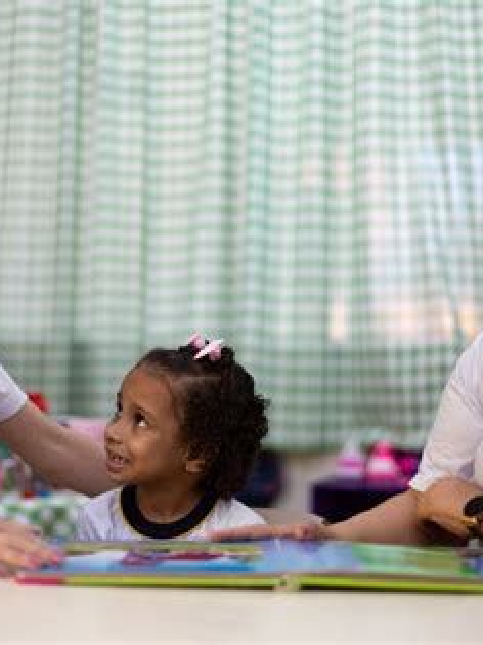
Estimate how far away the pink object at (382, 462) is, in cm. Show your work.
Edge pixels: (383, 440), (383, 480)
True size ≈ 13.1 cm
Apparent size = 480 - 440 = 40 px
Focal length ≈ 1260 px
Distance = focal length * true size / apparent size = 1260 * 13.1 / 40 = 412.6 cm
